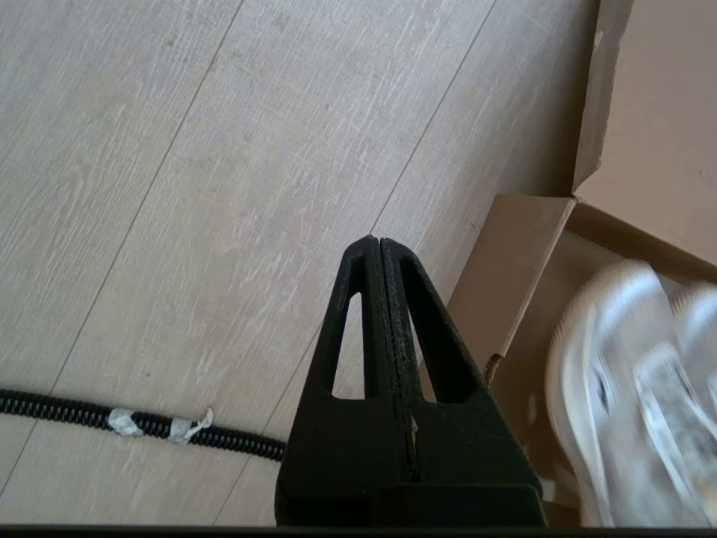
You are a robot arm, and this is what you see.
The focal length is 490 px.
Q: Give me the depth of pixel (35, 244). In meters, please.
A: 0.418 m or so.
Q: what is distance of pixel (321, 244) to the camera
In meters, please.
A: Around 0.474 m.
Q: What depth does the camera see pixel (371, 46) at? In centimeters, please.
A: Looks like 45.3 cm.
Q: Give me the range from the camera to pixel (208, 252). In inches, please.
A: Maybe 17.8 in.
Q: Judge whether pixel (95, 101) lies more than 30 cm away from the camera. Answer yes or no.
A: Yes.
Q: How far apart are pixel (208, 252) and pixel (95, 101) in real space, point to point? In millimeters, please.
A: I'd say 163 mm.
